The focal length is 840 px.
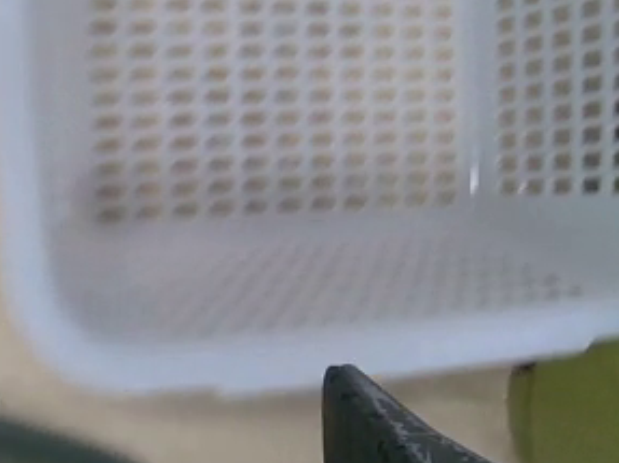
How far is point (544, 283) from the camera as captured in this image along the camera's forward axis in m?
0.33

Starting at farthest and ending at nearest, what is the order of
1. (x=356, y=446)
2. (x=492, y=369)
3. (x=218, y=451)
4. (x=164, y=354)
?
1. (x=492, y=369)
2. (x=218, y=451)
3. (x=164, y=354)
4. (x=356, y=446)

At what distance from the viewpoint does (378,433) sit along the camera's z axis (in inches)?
4.31

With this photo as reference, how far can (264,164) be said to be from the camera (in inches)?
14.44

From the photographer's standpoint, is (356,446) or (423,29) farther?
(423,29)

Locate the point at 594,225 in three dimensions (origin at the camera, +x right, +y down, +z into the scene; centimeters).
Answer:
(11.6, -0.3, 36.2)

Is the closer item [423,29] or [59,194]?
[59,194]

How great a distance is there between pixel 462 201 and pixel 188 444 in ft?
0.56

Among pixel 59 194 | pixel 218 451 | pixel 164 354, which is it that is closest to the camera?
pixel 164 354

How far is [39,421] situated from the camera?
1.083 ft

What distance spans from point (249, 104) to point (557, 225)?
143mm

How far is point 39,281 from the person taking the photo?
228mm

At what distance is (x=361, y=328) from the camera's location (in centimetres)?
27.8

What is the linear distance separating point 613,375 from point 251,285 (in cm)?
15.5

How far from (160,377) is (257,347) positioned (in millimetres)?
32

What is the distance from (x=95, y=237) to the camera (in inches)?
13.26

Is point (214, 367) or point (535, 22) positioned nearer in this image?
point (214, 367)

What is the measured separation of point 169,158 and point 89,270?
0.188 ft

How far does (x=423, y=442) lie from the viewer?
10.7 cm

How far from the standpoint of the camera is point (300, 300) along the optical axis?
0.984 feet

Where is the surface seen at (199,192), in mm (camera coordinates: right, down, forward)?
(-47, -16, 355)

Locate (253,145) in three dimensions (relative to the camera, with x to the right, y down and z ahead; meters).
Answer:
(-0.025, -0.037, 0.364)

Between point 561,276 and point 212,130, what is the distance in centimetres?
15.2
